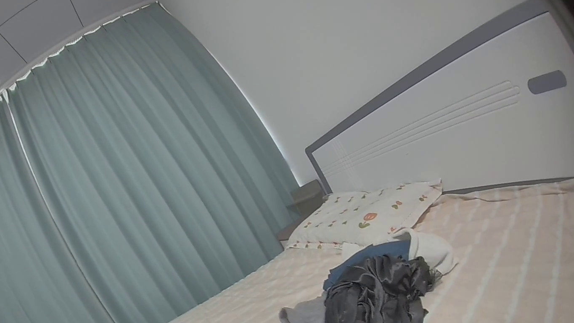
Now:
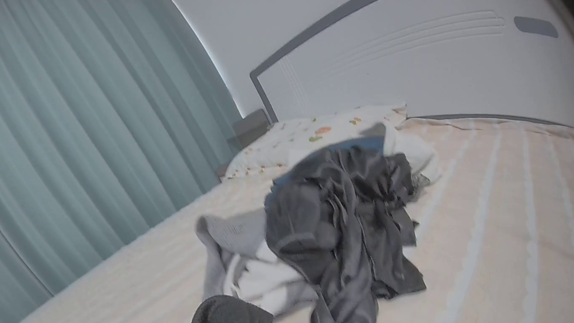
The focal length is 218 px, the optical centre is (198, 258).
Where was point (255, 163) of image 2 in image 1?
[314, 238]
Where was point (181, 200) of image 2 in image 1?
[247, 263]
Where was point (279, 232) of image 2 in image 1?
out of view
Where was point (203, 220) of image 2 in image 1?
[284, 311]
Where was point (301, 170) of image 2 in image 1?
[349, 274]
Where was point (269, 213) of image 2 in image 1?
[326, 312]
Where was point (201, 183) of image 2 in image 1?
[264, 248]
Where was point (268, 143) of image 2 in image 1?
[324, 220]
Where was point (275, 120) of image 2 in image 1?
[329, 191]
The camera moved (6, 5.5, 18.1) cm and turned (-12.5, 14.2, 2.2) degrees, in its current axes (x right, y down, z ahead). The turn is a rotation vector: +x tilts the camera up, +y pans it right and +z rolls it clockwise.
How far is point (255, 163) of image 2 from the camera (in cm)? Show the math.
Same point in image 1: (314, 238)
Lens distortion: too large to triangulate
Estimated depth ≈ 79.6 cm
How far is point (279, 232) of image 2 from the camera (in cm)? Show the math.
Same point in image 1: out of view, so can't triangulate
Estimated depth ≈ 19.6 cm
